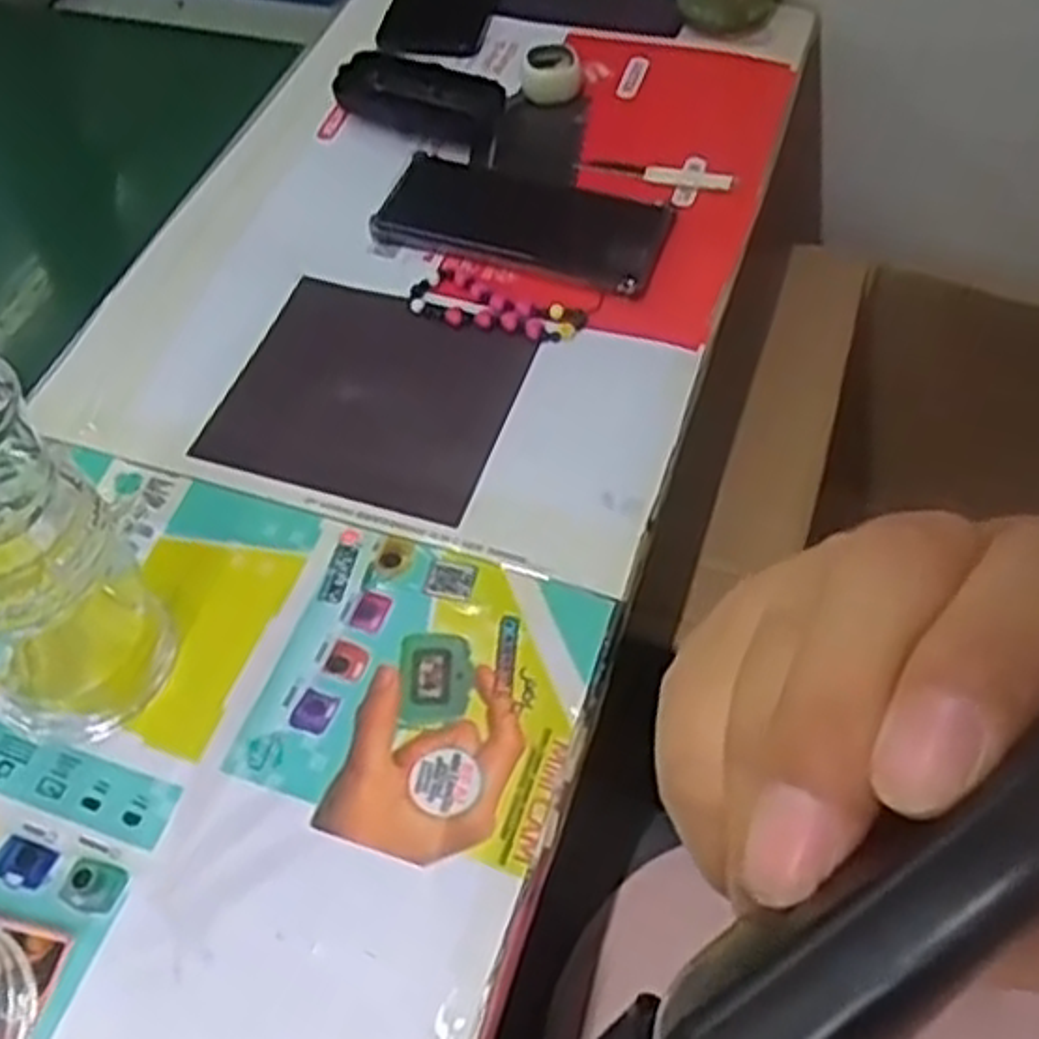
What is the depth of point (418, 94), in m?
0.72
